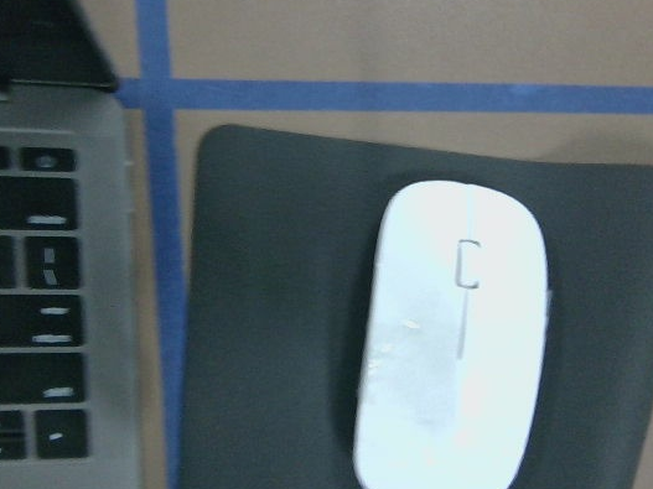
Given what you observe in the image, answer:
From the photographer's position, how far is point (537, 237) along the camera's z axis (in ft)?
0.690

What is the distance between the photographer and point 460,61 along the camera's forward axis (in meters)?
0.214

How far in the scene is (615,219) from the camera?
0.225 metres

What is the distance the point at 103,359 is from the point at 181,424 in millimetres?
39

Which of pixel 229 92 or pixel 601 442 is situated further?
pixel 601 442

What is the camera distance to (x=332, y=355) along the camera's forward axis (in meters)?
0.224

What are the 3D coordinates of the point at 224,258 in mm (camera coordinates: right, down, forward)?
(-38, 5, 216)

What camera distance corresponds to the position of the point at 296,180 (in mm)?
214

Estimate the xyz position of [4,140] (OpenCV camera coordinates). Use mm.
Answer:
(-106, -34, 194)

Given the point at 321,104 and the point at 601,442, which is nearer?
the point at 321,104

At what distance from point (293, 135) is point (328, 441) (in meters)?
0.120

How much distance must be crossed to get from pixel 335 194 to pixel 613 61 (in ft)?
0.395

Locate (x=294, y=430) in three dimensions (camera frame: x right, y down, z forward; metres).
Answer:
(-0.013, 0.073, 0.227)

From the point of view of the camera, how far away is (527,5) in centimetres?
21.4

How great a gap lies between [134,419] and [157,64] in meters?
0.127

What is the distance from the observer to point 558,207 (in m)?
0.222

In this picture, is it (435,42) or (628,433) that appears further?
(628,433)

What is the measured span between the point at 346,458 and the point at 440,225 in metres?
0.101

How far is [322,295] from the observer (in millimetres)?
221

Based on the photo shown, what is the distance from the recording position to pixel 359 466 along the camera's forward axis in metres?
0.217

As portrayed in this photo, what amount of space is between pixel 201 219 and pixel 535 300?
0.127 meters
